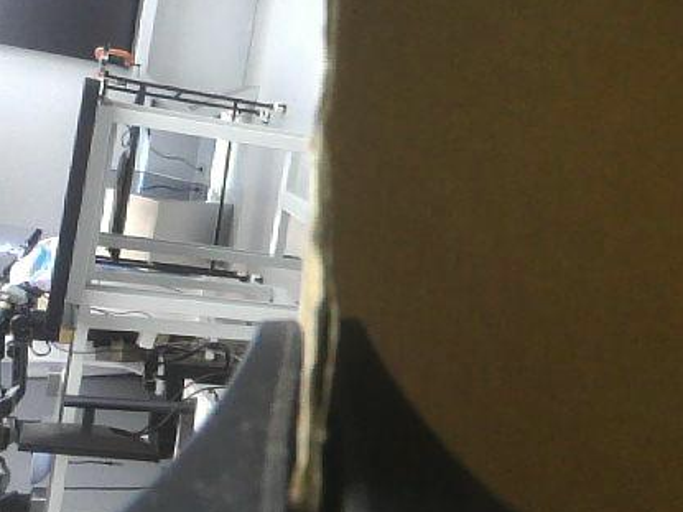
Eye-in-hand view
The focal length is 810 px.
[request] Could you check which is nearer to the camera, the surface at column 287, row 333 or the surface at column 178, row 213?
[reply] The surface at column 287, row 333
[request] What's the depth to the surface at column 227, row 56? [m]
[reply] 4.90 metres
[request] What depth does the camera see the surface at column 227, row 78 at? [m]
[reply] 4.93 metres
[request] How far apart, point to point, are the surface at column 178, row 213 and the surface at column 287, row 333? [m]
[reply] 4.74 metres
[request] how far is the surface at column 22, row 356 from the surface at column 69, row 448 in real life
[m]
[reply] 0.37 metres
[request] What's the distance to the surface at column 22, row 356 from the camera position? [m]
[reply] 2.72 metres
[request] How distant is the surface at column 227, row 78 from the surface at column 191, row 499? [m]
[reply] 5.03 metres
